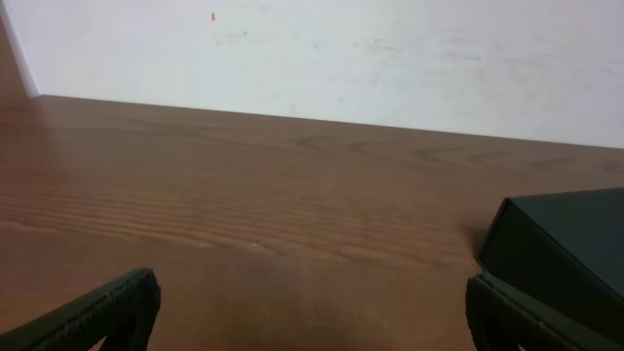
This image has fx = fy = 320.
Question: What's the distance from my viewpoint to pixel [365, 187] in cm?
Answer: 43.4

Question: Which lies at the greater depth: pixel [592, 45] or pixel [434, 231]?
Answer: pixel [592, 45]

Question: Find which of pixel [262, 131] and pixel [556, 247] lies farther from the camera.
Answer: pixel [262, 131]

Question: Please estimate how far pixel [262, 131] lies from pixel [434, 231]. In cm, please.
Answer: 33.2

